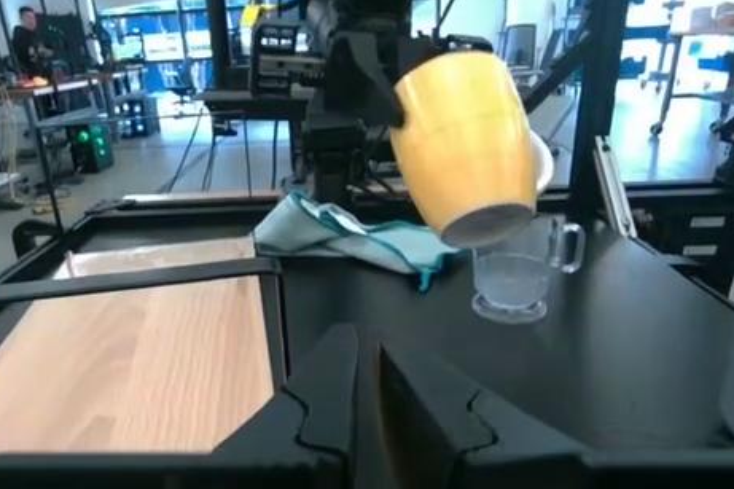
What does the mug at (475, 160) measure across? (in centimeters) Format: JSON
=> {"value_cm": 8.2}
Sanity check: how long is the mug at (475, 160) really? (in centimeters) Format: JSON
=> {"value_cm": 12.1}
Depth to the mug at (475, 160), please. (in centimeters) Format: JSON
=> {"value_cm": 29.9}
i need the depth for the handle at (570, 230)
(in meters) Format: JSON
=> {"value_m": 0.444}
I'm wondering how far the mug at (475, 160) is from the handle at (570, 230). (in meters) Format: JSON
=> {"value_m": 0.195}
